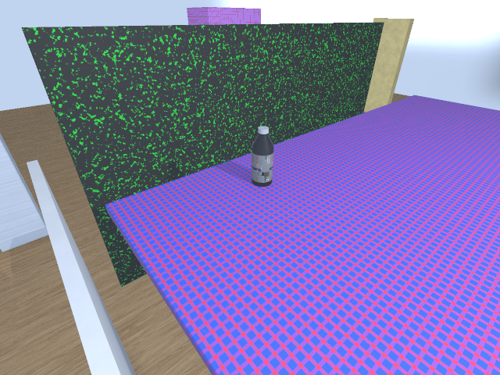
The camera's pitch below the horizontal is 32°.
